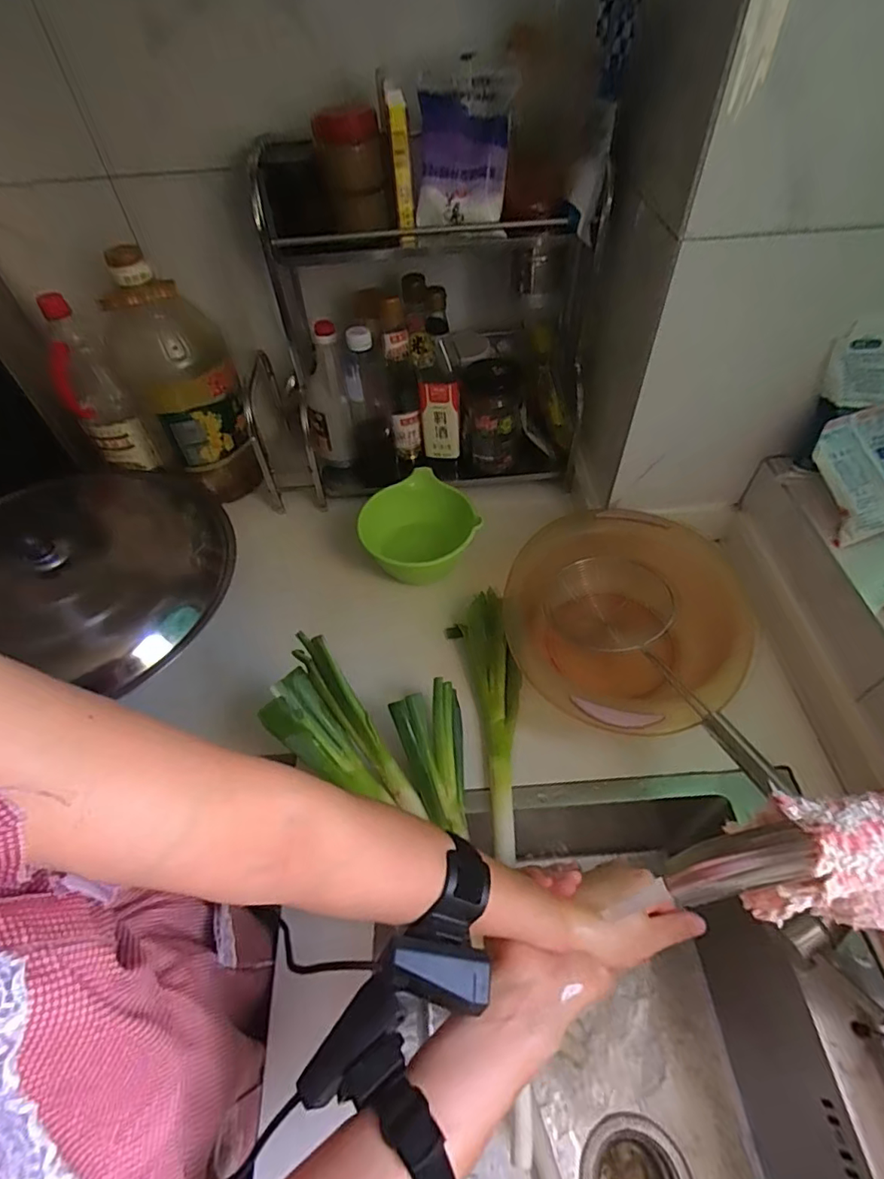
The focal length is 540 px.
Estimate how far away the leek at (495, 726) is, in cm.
62.2
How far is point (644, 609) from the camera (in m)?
0.592
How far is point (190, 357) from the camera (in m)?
0.680
